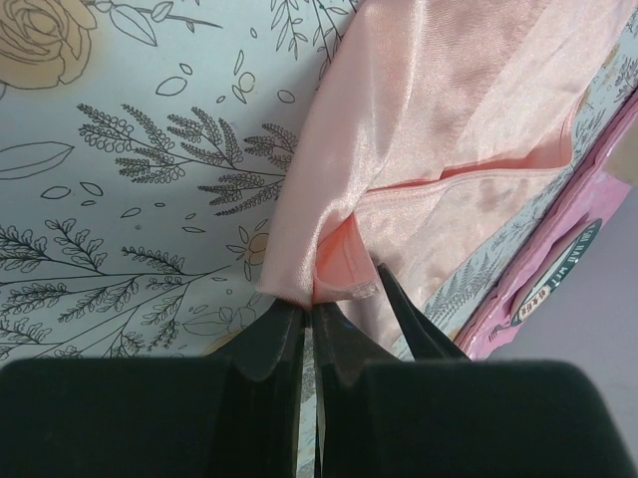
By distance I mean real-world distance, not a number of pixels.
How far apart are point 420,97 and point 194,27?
10.3cm

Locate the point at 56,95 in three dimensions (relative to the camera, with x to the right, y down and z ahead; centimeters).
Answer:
(-6.0, -3.5, 9.1)

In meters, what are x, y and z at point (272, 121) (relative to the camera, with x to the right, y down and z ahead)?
(-0.013, -0.041, 0.134)

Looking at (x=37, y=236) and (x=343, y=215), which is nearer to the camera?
(x=37, y=236)

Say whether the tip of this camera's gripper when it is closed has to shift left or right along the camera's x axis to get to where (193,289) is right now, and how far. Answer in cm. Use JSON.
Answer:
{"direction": "left", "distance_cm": 4.6}

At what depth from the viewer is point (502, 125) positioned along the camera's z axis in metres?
0.241

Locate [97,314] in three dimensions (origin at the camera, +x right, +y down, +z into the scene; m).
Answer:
(-0.074, 0.025, 0.134)

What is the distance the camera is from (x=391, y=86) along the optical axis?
145 millimetres

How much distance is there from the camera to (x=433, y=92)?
17.1 cm

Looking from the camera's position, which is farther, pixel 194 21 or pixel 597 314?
pixel 597 314

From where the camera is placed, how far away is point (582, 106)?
12.29 inches

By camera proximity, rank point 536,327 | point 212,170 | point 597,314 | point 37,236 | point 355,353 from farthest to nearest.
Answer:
point 536,327
point 597,314
point 212,170
point 37,236
point 355,353

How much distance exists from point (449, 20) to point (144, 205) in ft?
0.438

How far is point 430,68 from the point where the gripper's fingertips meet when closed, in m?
0.104

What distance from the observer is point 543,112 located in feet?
0.863

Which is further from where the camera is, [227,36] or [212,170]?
[212,170]

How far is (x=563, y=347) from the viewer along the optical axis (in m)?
0.751

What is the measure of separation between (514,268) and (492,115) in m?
0.284

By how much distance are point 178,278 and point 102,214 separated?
4.2 cm

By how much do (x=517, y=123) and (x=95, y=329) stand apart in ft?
0.862

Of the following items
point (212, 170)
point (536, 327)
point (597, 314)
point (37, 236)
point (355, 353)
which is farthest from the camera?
point (536, 327)

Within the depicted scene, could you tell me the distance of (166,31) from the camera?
0.098 meters

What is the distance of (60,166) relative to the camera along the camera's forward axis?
0.100m

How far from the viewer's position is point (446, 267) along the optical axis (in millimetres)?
282

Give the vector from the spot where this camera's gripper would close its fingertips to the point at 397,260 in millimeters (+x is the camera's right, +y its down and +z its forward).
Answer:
(54, -7, 90)

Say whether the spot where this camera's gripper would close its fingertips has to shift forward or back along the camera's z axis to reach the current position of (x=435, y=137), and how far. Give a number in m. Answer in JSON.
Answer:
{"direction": "forward", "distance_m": 0.043}

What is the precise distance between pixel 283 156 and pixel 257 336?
7.8 cm
